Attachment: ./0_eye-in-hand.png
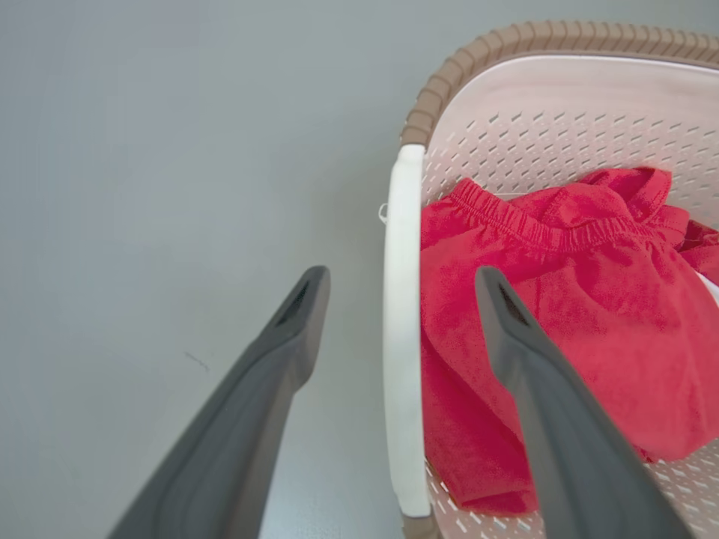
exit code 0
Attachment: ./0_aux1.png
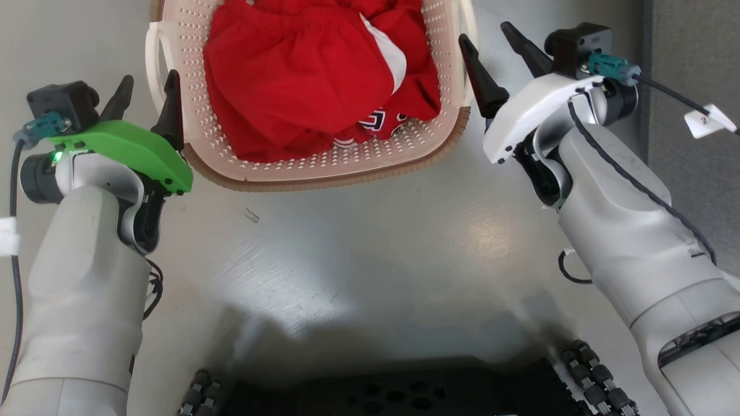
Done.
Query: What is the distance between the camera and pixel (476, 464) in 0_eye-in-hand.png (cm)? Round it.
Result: about 17 cm
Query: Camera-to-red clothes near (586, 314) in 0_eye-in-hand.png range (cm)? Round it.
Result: about 16 cm
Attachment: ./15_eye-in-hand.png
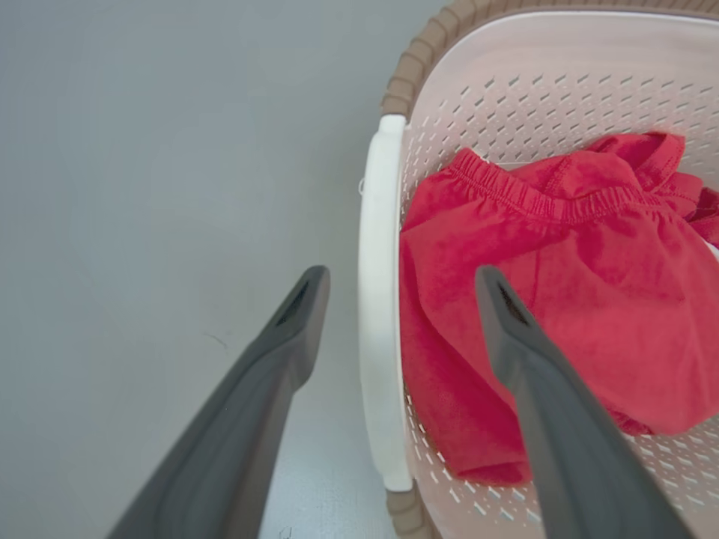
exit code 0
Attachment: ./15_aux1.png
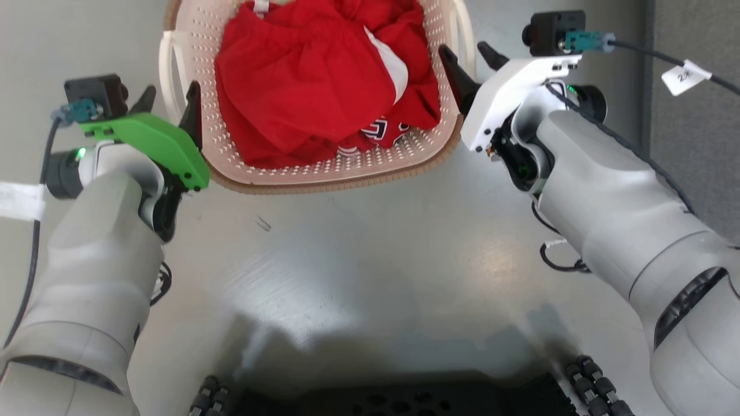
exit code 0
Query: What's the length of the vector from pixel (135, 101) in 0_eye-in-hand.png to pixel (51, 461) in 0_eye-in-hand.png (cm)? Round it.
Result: about 24 cm
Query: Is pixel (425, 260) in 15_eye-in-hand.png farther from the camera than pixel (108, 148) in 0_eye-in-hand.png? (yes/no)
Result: no
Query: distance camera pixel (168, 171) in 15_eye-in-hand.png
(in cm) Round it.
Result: about 25 cm
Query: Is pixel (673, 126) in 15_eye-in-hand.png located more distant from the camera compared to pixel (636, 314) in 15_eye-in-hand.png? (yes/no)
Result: yes
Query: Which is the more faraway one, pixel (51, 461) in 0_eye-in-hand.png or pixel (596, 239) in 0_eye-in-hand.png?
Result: pixel (51, 461) in 0_eye-in-hand.png
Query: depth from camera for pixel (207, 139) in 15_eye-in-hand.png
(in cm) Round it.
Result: about 25 cm
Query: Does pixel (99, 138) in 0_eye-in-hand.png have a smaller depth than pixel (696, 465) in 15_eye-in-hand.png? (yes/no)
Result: no
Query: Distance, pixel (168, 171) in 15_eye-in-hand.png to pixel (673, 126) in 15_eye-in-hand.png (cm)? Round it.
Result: about 31 cm
